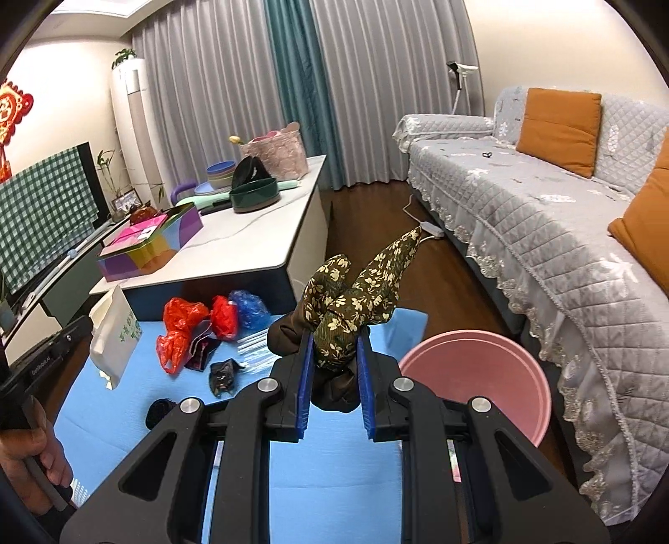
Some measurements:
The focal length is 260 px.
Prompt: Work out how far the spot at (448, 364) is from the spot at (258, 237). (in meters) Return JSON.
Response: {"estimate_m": 0.430}

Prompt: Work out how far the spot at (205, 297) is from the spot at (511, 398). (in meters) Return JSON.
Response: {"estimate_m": 0.574}

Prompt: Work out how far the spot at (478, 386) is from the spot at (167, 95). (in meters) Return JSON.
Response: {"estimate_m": 2.849}

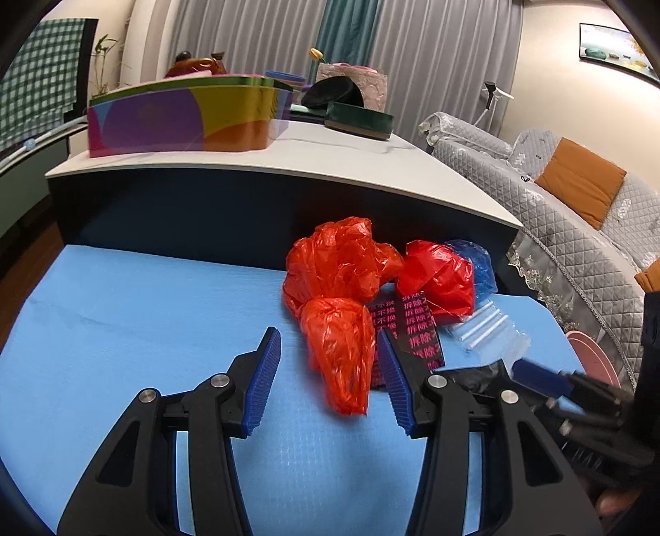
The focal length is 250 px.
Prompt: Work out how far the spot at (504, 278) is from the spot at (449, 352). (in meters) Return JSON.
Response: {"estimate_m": 0.802}

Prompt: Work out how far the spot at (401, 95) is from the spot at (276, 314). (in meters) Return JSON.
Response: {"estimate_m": 2.077}

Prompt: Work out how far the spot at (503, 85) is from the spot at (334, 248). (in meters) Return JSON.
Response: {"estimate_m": 2.584}

